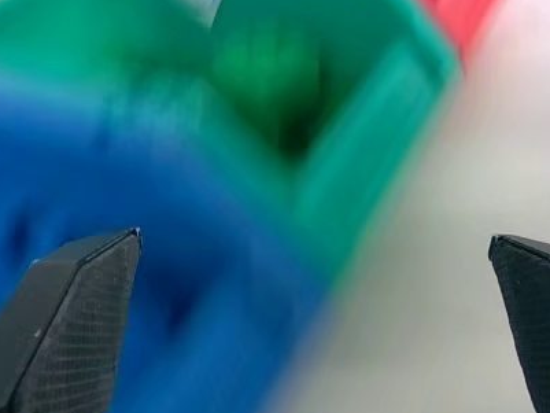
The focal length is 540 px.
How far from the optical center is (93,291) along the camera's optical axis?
0.077 meters

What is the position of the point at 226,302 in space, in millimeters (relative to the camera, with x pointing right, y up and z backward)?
(-12, -24, -133)

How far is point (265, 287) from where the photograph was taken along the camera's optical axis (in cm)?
13.7

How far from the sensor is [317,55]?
0.230 m

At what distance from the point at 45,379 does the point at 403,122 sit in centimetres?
14.3

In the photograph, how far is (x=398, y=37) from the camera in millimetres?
206

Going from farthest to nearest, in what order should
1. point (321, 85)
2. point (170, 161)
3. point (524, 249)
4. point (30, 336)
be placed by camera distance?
point (321, 85) > point (170, 161) > point (524, 249) > point (30, 336)

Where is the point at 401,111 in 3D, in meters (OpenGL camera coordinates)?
(0.041, 0.031, -0.178)

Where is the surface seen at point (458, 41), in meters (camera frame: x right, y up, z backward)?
(0.073, 0.065, -0.214)

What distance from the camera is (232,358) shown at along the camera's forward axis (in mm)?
131

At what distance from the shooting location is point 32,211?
7.40 inches

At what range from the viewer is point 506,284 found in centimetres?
9.6

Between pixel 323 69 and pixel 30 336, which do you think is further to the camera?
pixel 323 69

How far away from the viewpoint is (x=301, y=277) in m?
0.140

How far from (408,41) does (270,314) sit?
0.395 feet

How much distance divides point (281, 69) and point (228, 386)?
141 millimetres

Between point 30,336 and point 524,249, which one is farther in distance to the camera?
point 524,249

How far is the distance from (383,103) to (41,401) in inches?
5.42

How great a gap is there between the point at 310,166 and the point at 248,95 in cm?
9.1

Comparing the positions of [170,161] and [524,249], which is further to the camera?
[170,161]

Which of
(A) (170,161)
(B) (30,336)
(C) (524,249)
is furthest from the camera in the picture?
(A) (170,161)

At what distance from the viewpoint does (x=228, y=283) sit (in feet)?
0.454

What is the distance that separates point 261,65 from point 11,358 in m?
0.188
